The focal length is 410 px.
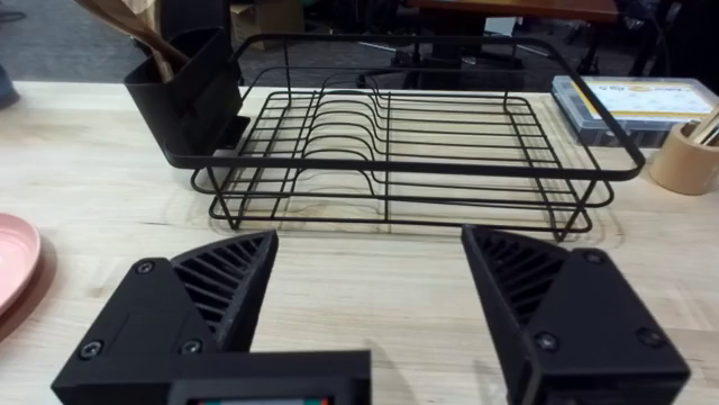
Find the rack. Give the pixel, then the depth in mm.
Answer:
[406, 146], 523 mm

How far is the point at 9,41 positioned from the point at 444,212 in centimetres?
388.4

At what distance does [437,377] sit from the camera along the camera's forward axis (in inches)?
11.52

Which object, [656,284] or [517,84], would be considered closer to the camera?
[656,284]

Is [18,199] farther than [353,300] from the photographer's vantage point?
Yes

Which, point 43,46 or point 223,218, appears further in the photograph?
point 43,46

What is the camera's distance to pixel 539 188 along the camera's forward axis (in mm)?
449

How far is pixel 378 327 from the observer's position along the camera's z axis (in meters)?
0.324

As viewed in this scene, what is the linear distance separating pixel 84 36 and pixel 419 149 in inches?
139.37

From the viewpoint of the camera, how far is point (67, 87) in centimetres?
66.3

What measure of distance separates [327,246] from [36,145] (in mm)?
428

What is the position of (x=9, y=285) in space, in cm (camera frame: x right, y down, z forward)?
(-30.8, 7.7, 35.5)

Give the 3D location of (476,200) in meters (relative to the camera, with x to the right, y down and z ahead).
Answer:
(0.118, 0.004, 0.433)

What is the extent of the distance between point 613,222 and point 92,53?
3363 mm

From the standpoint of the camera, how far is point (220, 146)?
18.05 inches

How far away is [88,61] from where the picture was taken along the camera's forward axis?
2.715 meters

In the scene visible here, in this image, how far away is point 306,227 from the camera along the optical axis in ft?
1.347

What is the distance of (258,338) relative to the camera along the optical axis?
1.043 feet
